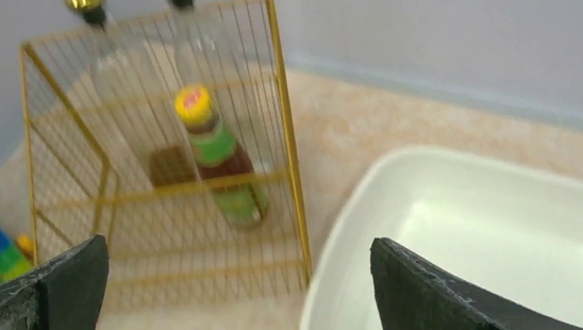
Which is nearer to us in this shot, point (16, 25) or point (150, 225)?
point (150, 225)
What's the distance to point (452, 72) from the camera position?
about 0.646m
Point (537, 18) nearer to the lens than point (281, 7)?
yes
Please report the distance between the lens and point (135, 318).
about 0.507m
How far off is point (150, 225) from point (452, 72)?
about 0.451m
